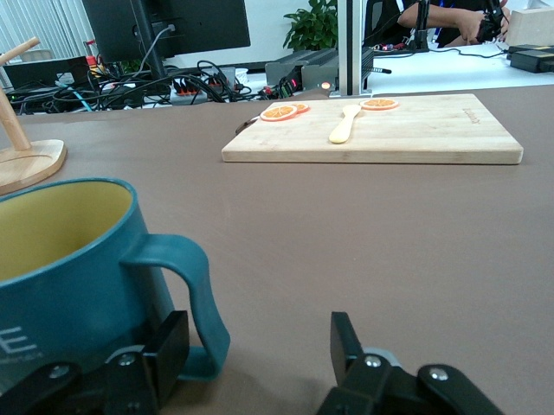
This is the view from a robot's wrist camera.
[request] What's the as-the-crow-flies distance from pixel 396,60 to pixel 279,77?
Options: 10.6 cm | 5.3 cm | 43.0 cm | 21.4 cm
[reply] 43.0 cm
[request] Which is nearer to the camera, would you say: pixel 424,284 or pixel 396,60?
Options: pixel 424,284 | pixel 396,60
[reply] pixel 424,284
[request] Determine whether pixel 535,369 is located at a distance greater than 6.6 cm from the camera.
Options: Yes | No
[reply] Yes
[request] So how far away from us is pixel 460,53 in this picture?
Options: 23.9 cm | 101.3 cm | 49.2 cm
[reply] 101.3 cm
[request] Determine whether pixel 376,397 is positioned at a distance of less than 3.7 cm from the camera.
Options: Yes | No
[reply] No
